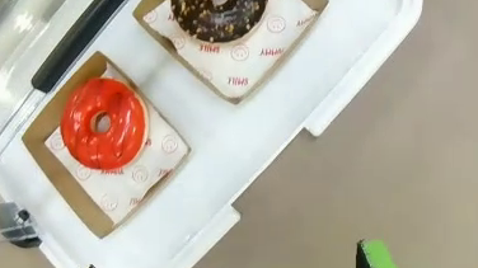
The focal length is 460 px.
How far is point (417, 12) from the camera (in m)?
0.375
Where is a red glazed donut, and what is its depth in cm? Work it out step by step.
Location: (104, 121)
Endpoints: (104, 78), (104, 169)
Size in pixels = 169 - 78 = 91 px
Actual size: about 8.9 cm
Depth = focal length * actual size / size in pixels = 460 * 8.9 / 91 = 45.0 cm
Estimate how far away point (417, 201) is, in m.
0.392
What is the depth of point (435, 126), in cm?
39.1
